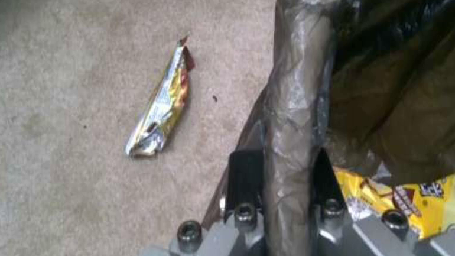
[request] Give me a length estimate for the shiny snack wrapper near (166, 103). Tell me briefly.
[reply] Estimated 18.6 cm.
